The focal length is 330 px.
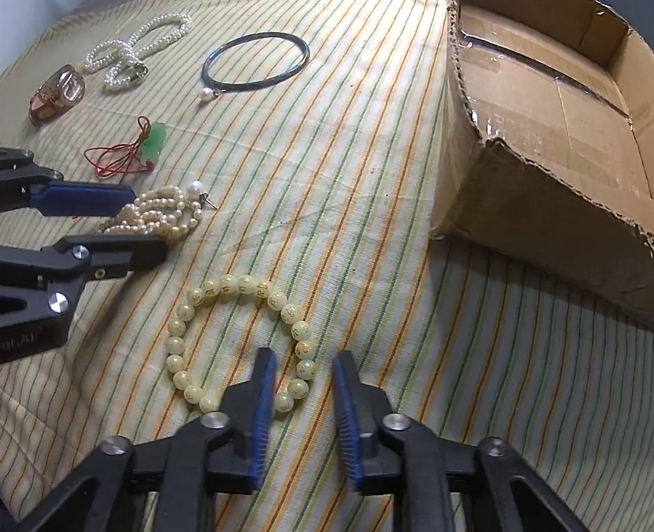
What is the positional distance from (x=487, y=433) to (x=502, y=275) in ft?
0.211

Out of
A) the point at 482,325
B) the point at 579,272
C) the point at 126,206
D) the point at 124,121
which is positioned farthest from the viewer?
the point at 124,121

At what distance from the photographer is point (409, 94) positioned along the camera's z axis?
0.531ft

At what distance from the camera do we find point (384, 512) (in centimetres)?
9.8

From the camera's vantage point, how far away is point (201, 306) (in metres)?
0.129

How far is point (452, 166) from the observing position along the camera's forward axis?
0.306 ft

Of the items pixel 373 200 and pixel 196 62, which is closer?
pixel 373 200

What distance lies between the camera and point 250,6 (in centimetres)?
21.4

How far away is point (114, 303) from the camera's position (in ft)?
0.428

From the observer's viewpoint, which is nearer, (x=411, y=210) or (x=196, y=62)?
(x=411, y=210)

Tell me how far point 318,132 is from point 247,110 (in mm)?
44

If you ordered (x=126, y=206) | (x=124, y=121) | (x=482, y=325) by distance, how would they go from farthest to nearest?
(x=124, y=121) > (x=126, y=206) > (x=482, y=325)

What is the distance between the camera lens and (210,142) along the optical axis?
0.516ft

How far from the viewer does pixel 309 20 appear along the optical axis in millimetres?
198

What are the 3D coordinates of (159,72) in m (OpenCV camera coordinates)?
(-0.119, -0.143, 0.188)

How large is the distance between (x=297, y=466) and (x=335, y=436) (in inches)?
0.72

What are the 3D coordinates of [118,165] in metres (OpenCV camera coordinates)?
(-0.120, -0.059, 0.159)

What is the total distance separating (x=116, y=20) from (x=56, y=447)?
0.407 metres

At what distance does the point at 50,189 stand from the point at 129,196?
4.5cm

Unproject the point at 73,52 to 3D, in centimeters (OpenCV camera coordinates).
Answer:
(-27.1, -23.9, 22.4)

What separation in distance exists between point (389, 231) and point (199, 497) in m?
0.116

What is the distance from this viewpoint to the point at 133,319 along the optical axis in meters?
0.127

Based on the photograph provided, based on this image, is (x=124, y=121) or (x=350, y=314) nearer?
(x=350, y=314)
